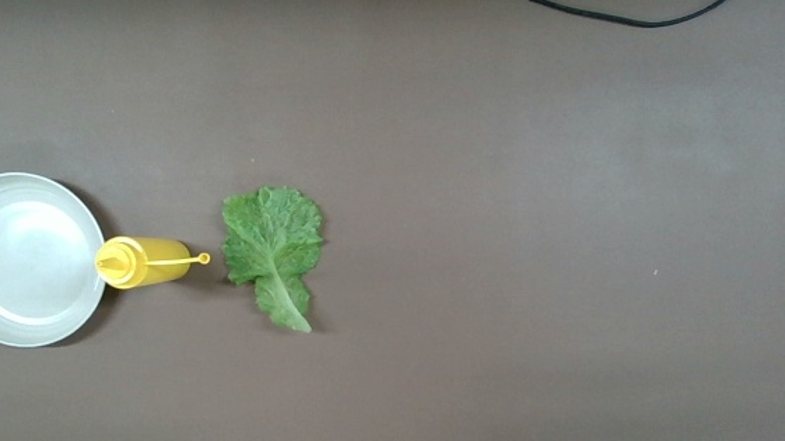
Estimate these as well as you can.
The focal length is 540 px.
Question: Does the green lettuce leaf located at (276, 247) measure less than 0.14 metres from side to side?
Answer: Yes

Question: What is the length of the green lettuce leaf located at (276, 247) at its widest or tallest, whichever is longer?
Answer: 0.152 metres

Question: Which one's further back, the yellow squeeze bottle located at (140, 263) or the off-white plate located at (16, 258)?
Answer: The off-white plate

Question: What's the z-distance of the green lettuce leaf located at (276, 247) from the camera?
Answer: 0.610 metres

